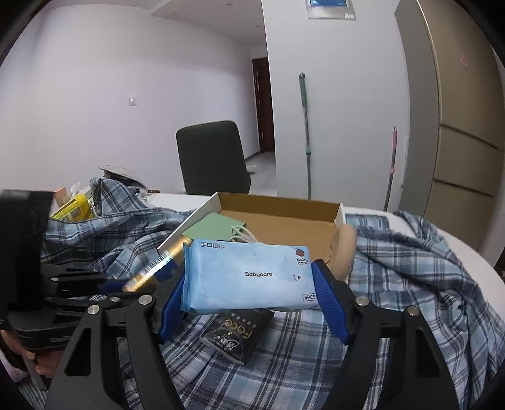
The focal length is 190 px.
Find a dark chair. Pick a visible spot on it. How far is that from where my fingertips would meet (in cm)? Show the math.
Where the fingertips would meet: pixel (253, 264), depth ≈ 12.9 cm
Dark chair: pixel (211, 158), depth ≈ 103.7 cm
Ahead = object depth - fingertip depth = 103.7 - 12.9 = 90.8 cm
Right of the fingertips ≈ -22.1 cm
Down from the fingertips ≈ -32.9 cm
Distance = sqrt(ahead^2 + right^2 + down^2) = sqrt(90.8^2 + (-22.1)^2 + (-32.9)^2) = 99.1 cm
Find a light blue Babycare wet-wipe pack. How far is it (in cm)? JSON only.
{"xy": [246, 274], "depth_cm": 9.5}
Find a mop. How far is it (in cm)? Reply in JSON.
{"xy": [303, 94], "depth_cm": 107.4}
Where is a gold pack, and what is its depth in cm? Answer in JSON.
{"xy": [151, 268], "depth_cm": 15.7}
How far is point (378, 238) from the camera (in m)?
0.261
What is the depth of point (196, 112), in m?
2.272
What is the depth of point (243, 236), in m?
0.285
